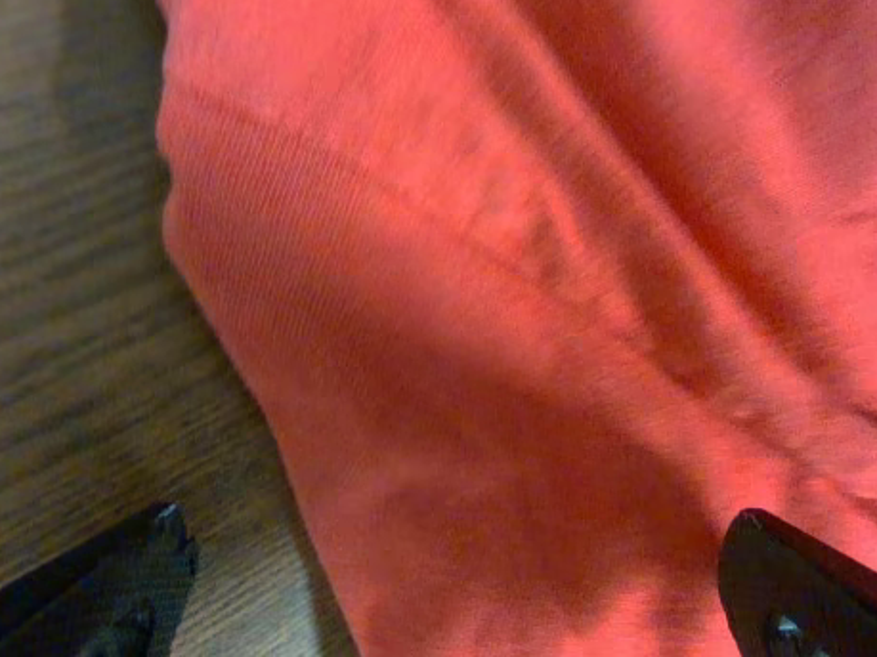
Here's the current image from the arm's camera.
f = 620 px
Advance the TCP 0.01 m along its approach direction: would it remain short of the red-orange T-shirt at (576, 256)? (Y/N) Y
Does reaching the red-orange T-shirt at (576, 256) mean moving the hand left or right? right
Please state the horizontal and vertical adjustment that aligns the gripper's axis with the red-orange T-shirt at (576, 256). right: 0.020 m; up: 0.037 m
